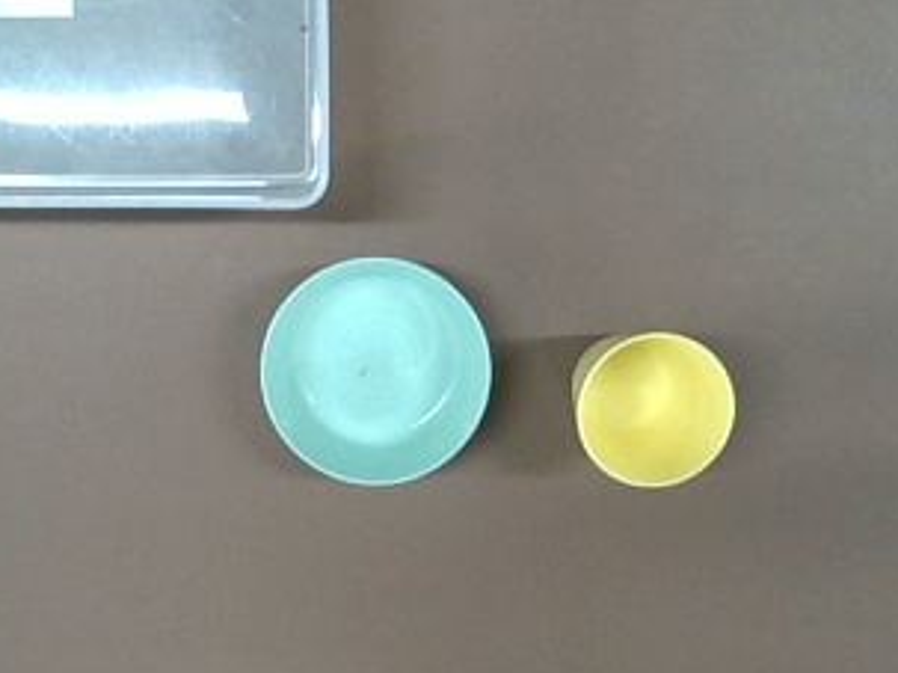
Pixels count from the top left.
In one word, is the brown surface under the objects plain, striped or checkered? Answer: Plain
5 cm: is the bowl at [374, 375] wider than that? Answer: Yes
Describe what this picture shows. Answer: A teal bowl or dish and a yellow cup sit on a plain brown surface, with part of a clear plastic container at the upper left.
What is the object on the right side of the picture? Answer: A yellow cup
